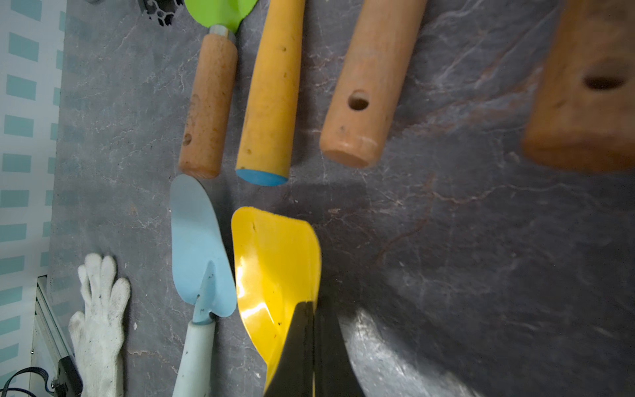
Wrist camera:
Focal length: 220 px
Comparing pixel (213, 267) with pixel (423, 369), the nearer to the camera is pixel (423, 369).
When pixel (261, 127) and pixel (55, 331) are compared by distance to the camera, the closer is pixel (261, 127).
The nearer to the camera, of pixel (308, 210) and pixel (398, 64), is pixel (398, 64).
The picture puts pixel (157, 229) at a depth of 207 mm.
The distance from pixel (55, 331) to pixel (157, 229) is 391 mm.
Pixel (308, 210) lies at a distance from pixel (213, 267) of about 85 mm.
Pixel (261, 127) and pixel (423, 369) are 120 mm apart.
